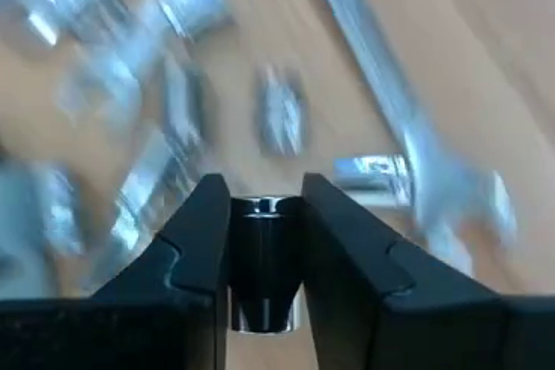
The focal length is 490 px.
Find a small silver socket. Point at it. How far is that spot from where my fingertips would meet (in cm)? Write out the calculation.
Where the fingertips would meet: at (281, 196), depth ≈ 10.9 cm
Small silver socket: at (259, 251), depth ≈ 9.1 cm
Forward = object depth - fingertip depth = 9.1 - 10.9 = -1.8 cm
Right of the fingertips ≈ -0.6 cm
Down from the fingertips ≈ 0.7 cm
Total distance = √(forward² + right² + down²) = √((-1.8)² + (-0.6)² + 0.7²) = 2.0 cm
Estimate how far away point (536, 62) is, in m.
0.158
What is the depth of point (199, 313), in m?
0.051
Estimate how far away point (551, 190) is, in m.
0.146
